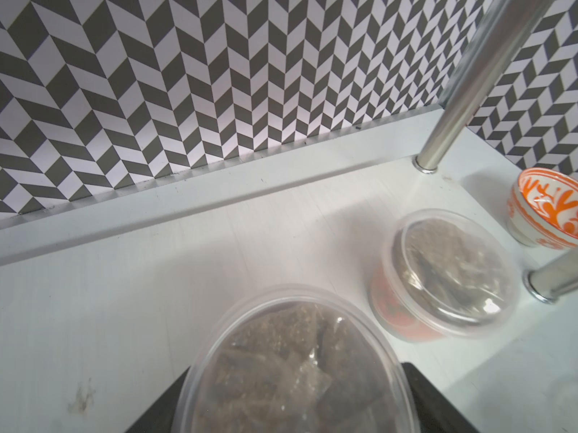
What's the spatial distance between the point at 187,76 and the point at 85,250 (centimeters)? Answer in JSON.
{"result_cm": 19.2}

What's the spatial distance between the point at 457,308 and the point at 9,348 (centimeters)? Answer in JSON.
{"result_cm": 27.0}

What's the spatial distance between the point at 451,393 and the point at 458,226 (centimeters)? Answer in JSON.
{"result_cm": 15.4}

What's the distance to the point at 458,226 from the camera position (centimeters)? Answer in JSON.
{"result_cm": 16.9}

